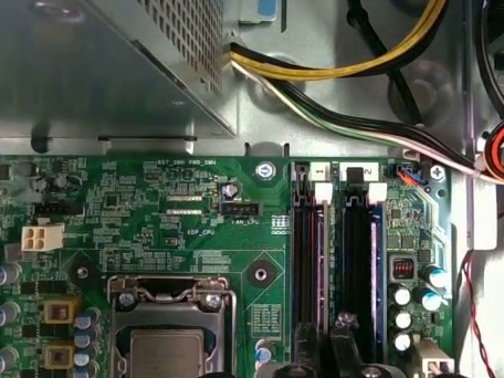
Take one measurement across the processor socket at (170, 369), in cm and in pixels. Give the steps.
Real size ≈ 3.1 cm
Edge pixels: (128, 369), (203, 369)
Size in pixels = 203 - 128 = 75 px
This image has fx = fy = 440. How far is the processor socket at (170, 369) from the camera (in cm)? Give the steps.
Depth = focal length * real size / size in pixels = 440 * 3.1 / 75 = 18.2 cm
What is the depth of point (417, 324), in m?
0.177
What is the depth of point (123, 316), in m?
0.179
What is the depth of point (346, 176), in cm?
18.2
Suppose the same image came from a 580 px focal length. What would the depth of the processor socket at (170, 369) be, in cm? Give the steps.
Depth = focal length * real size / size in pixels = 580 * 3.1 / 75 = 24.0 cm
